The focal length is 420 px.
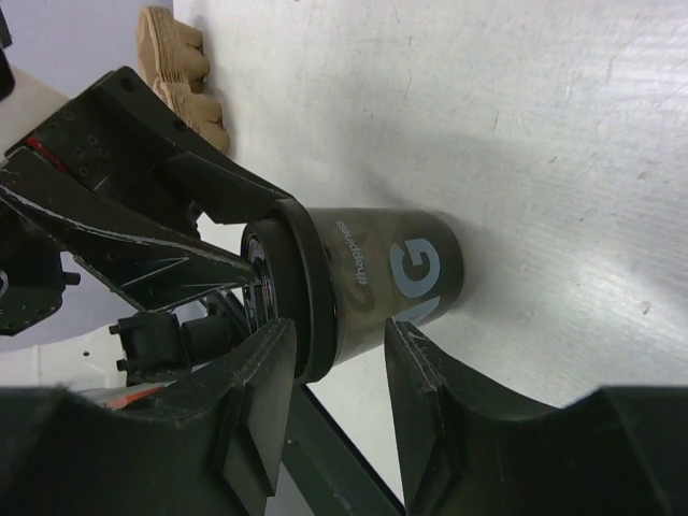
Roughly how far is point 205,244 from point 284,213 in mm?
41

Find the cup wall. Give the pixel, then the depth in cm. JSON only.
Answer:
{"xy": [398, 270], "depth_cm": 20.4}

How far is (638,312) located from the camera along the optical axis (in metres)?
0.17

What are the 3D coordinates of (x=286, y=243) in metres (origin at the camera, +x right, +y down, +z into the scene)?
(-0.024, -0.006, 0.187)

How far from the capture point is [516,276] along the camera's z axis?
8.25 inches

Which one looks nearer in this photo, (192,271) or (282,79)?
(192,271)

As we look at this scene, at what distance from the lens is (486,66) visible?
207 millimetres

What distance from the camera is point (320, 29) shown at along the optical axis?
1.048 feet

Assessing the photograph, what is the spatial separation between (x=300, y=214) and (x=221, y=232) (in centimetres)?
42.7

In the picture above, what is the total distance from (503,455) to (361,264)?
13.8 cm

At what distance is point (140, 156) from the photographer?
23.6 centimetres

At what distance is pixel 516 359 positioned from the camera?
216mm

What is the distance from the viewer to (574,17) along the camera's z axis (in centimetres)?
17.0

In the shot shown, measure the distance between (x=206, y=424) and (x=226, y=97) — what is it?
1.632 ft

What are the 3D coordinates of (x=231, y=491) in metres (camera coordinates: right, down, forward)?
(-0.020, 0.044, 0.078)

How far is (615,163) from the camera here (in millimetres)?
165

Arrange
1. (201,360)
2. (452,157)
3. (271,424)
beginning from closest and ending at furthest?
1. (271,424)
2. (452,157)
3. (201,360)

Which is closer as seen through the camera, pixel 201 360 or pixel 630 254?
pixel 630 254
